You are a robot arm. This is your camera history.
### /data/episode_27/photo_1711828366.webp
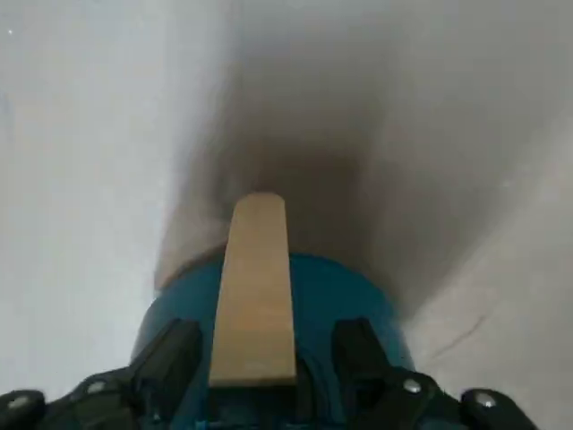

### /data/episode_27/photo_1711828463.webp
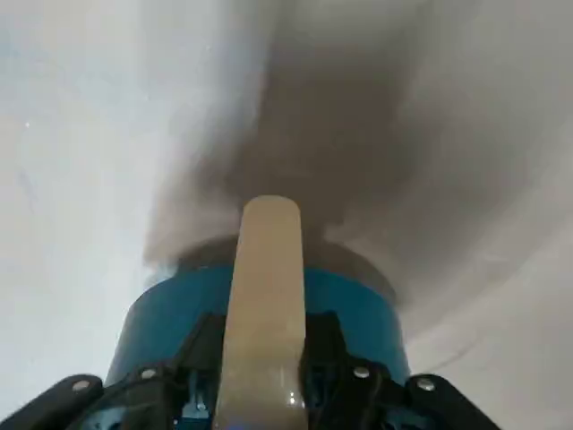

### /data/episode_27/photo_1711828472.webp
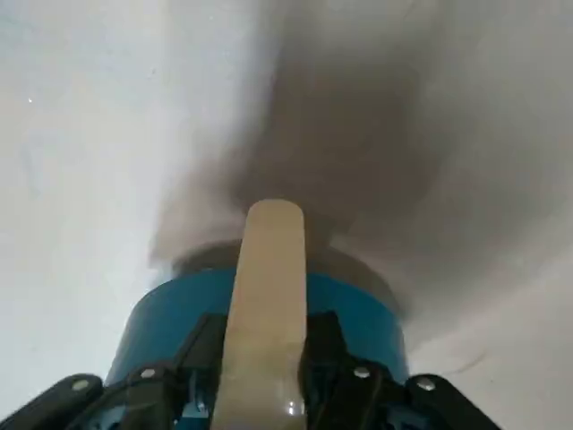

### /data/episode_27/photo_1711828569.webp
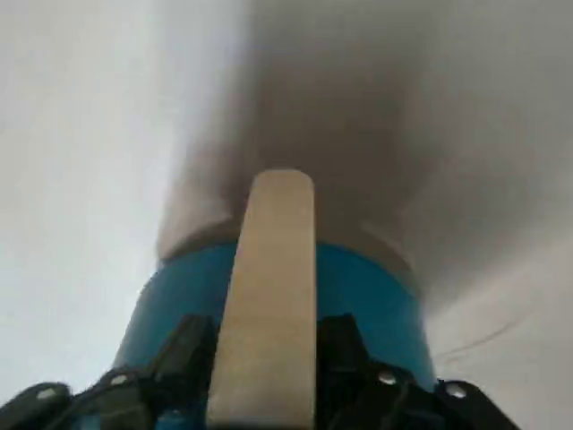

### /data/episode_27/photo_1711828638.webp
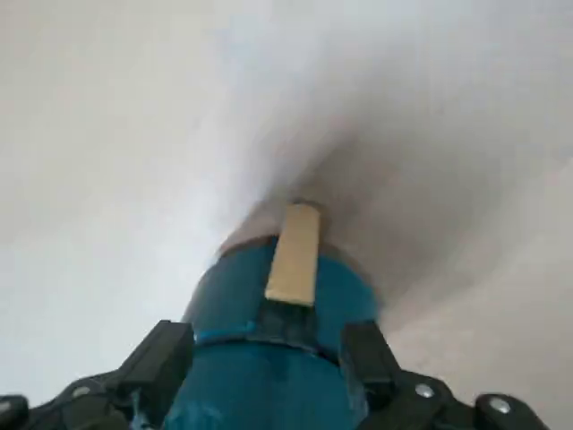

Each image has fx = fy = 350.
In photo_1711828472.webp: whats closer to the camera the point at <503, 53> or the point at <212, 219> The point at <503, 53>, it seems.
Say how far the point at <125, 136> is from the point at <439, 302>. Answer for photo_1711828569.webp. I get 10.3 inches.
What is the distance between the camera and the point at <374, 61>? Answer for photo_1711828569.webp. I'd say 6.3 inches.
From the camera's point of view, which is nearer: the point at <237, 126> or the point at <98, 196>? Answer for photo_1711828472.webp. The point at <237, 126>, by the look of it.
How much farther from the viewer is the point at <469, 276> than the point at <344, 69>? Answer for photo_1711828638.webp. The point at <469, 276> is 3.7 inches farther back.
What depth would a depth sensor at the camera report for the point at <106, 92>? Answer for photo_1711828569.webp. It's 7.0 inches away.
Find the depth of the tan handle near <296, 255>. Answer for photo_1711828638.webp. It's 11.2 inches away.
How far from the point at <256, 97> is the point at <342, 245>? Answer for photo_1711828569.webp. Straight line: 4.7 inches.
